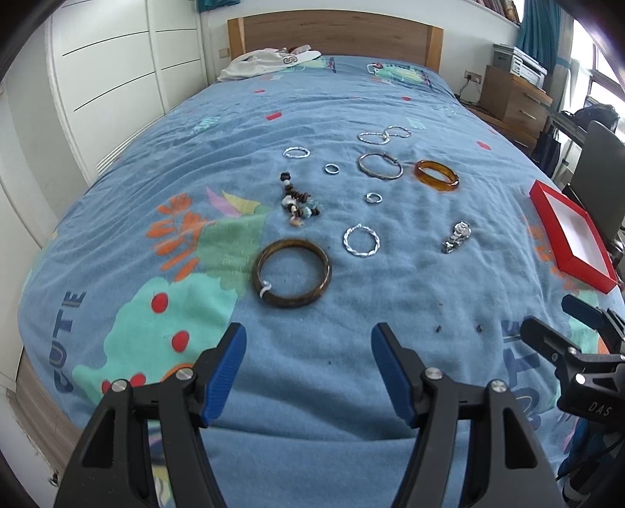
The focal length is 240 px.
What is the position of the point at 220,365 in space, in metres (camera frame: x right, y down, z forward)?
(-0.034, 0.039, 0.081)

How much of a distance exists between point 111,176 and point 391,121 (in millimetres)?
702

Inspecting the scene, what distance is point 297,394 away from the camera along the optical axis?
6.17 inches

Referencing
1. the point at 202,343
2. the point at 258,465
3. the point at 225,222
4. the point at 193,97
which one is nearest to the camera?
the point at 258,465

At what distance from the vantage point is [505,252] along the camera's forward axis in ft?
0.750

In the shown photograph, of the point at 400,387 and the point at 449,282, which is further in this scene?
the point at 449,282

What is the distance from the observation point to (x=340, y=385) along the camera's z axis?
159mm

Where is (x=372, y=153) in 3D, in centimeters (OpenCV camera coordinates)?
(10.4, -18.1, 35.8)

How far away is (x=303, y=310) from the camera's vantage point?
8.11 inches

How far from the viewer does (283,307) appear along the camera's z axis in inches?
8.18

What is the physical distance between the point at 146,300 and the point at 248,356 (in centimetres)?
13.4

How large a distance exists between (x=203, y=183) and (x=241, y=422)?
12.13 inches

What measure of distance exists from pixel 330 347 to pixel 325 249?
4.02 inches

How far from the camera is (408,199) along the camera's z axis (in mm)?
287

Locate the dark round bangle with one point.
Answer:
(291, 273)

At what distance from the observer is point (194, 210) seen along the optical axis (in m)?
0.286

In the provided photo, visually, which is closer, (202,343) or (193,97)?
(202,343)

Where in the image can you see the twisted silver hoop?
[361, 241]

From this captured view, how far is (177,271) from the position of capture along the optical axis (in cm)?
23.2
